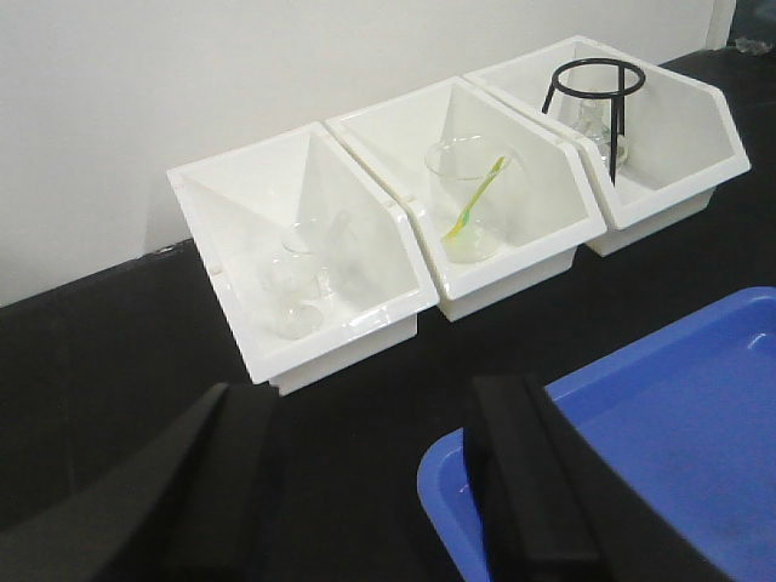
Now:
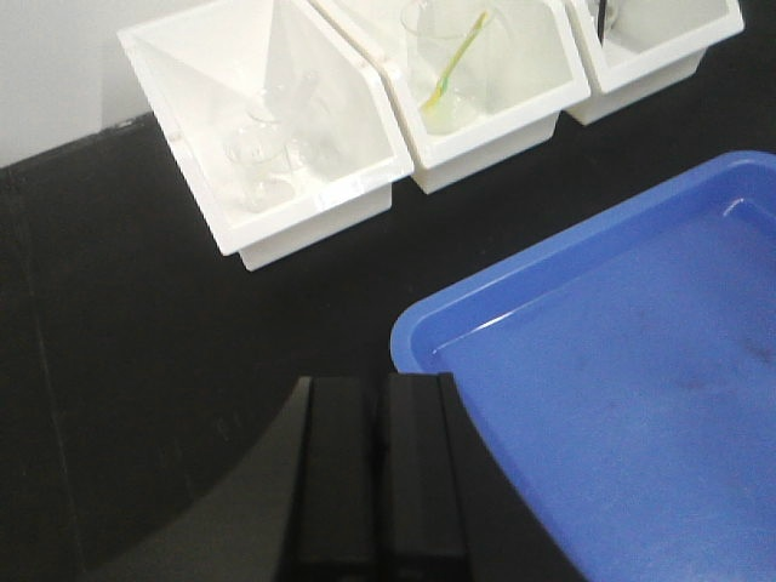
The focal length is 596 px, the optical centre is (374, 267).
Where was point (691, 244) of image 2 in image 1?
[718, 378]
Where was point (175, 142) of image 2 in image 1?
[215, 275]
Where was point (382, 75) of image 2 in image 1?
[408, 213]
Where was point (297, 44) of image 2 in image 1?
[330, 182]
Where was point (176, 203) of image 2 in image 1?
[209, 327]
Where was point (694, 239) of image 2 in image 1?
[720, 373]
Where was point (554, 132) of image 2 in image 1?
[573, 263]
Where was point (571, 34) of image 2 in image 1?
[585, 176]
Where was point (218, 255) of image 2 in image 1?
[249, 382]
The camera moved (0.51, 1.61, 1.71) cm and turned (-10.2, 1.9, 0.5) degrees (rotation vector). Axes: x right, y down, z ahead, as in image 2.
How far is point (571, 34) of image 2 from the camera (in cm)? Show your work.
Match in image 1: (585, 176)
Lens distortion: small
Corrected for the turn = (585, 176) rotated by (10.2, -1.9, -0.5) degrees = (571, 63)
Disparity in y = 63 - 34 = 29 px
Pixels from centre = 63 - 267 = -204 px
Depth = (focal length · move down - pixels from centre · move ahead) / disparity = (596 · 1.61 - (-204) · 1.71) / 29 = (959.56 - (-348.84)) / 29 = 1308.4 / 29 = 45.1 cm
